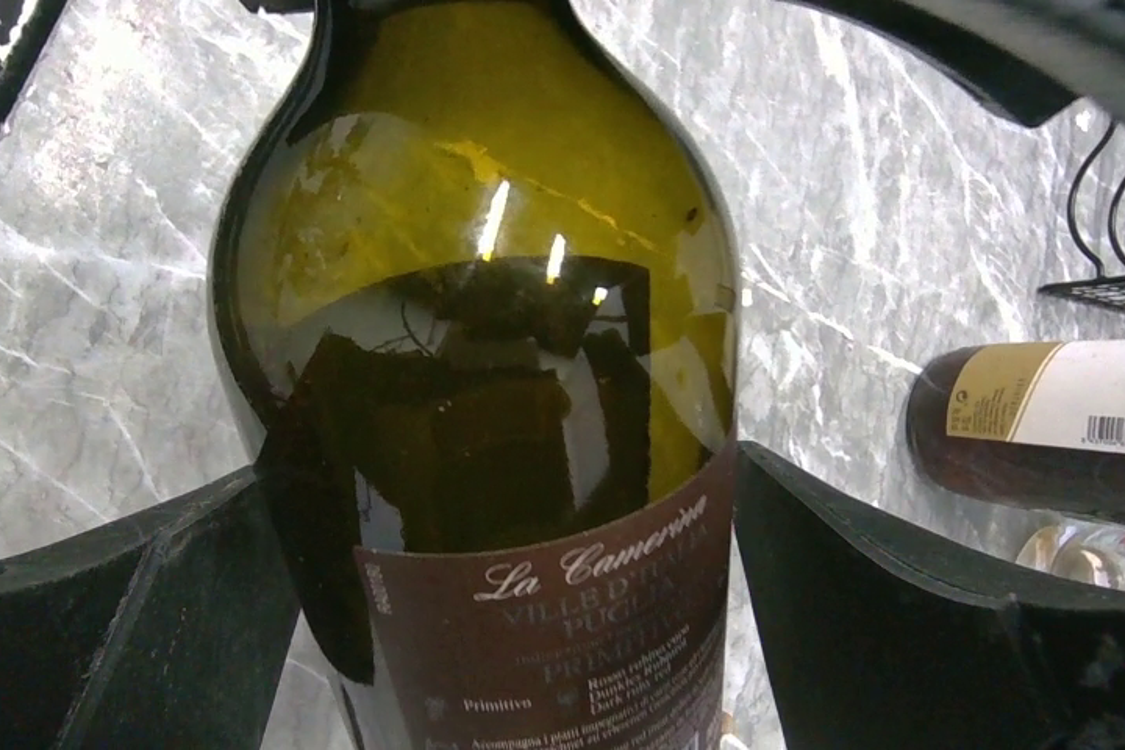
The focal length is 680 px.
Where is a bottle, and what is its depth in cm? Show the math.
Pixel: (1052, 425)
Edge pixels: (1053, 342), (1053, 508)
Span in the image = 508 - 342 = 166 px
Actual span ≈ 6.8 cm
Depth = focal length × actual span / span in the image = 680 × 6.8 / 166 = 27.9 cm
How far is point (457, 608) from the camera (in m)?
0.081
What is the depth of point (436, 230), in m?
0.074
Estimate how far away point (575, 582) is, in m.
0.082
